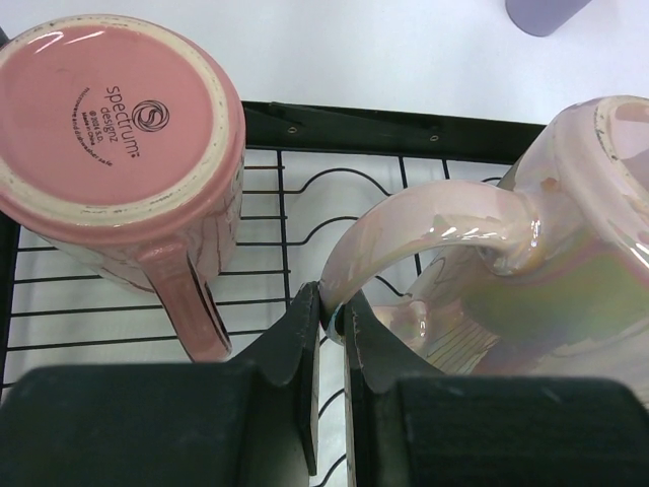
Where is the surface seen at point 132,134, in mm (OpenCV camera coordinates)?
(-66, -37, 132)

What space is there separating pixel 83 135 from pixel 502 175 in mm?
295

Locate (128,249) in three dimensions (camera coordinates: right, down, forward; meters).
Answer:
(-0.066, 0.002, 0.129)

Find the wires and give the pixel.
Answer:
(264, 253)

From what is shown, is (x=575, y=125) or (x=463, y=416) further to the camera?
(x=575, y=125)

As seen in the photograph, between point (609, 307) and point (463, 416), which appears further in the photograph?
point (609, 307)

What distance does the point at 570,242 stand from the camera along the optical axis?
0.096m

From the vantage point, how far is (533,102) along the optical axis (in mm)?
371

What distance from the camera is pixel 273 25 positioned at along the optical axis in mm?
329

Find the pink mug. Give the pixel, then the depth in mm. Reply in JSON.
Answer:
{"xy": [118, 122], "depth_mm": 132}

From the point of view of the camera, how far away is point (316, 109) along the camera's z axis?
0.234 metres

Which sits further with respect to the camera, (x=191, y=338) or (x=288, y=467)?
(x=191, y=338)

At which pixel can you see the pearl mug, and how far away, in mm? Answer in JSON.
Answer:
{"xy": [568, 265], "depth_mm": 98}

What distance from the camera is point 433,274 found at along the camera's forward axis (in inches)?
5.73

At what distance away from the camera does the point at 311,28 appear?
0.337 metres

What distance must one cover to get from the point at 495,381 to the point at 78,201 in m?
0.128

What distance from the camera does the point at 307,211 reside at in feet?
0.875

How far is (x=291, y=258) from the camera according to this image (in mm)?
255

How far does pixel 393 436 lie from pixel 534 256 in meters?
0.083

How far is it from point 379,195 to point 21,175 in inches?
8.26
